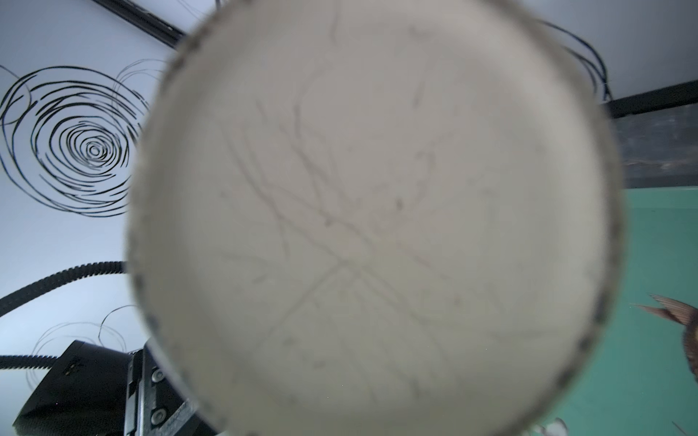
The distance from the camera to pixel [57, 322] comes out to 59 cm.
Pixel [81, 112] sits 57 cm from the camera.
Relative to the camera, pixel [56, 85] sits at a depth of 55 cm.
In the comparison between pixel [586, 383] and pixel [63, 306], the closer to the camera is pixel [586, 383].
The segment joining pixel [57, 322] and pixel [81, 112] has a length of 47 cm.
Pixel [109, 162] lies at a distance from pixel [69, 266] of about 25 cm.
In camera coordinates, pixel [69, 266] has a depth of 59 cm.
Pixel [109, 162] sits 60 cm from the camera.
